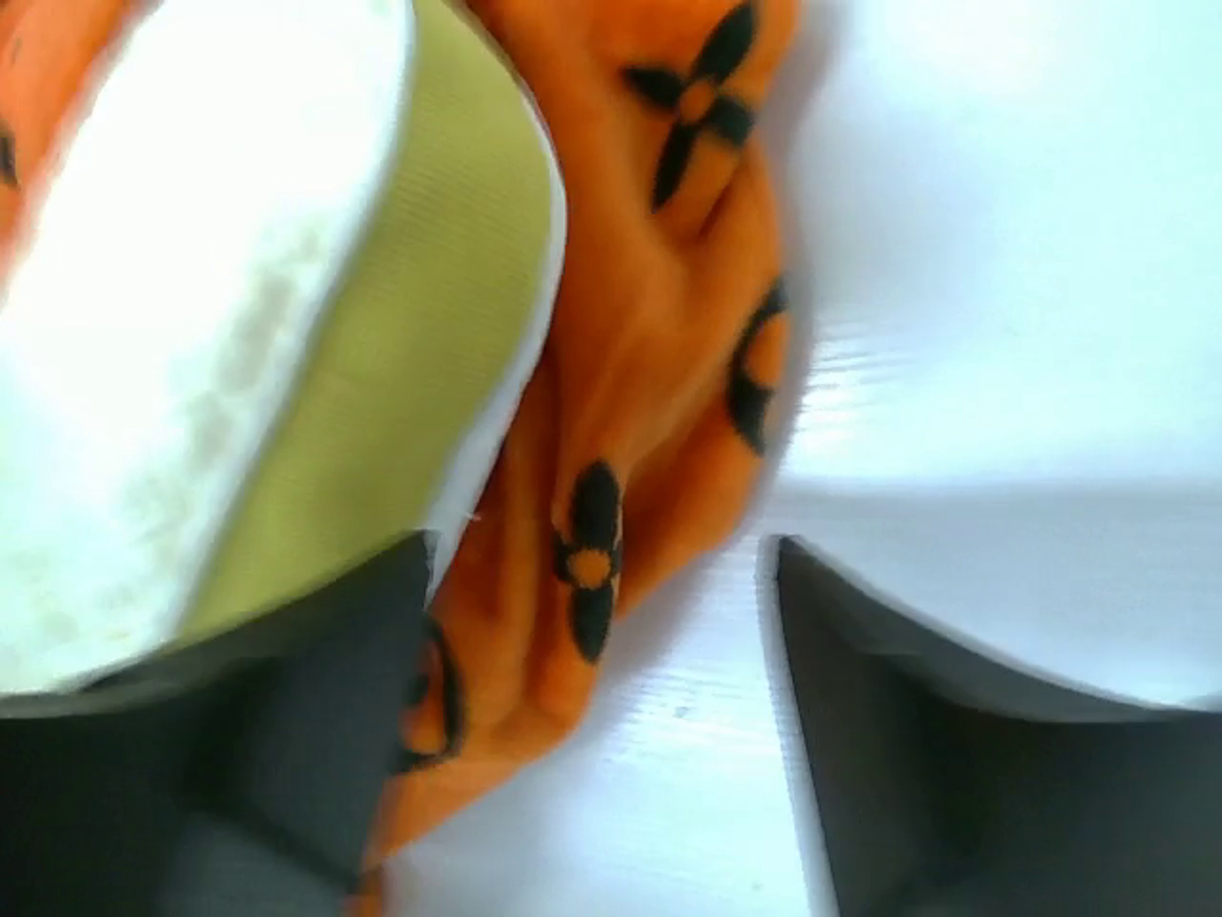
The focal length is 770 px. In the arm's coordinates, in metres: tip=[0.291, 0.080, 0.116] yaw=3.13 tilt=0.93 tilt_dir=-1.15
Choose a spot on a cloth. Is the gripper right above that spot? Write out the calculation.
Cloth: at (634, 447)
Going straight down, the gripper lands at: (778, 496)
Offset right in the picture ≈ -0.026 m
Offset up in the picture ≈ 0.017 m
Picture right, in the arm's axes = (cos(yaw), sin(yaw)) = (cos(3.13), sin(3.13)) = (-1.000, 0.012)
Picture up, in the arm's axes = (-sin(yaw), cos(yaw)) = (-0.012, -1.000)
Move = offset right × picture right + offset up × picture up = -0.026 × (-1.000, 0.012) + 0.017 × (-0.012, -1.000) = (0.026, -0.017) m
New position = tip + move = (0.291, 0.080) + (0.026, -0.017) = (0.317, 0.063) m
Length of the move = √(0.026² + (-0.017)²) = 0.031 m
Lined up (within 0.02 m)? 0.031 ≥ 0.02, so no
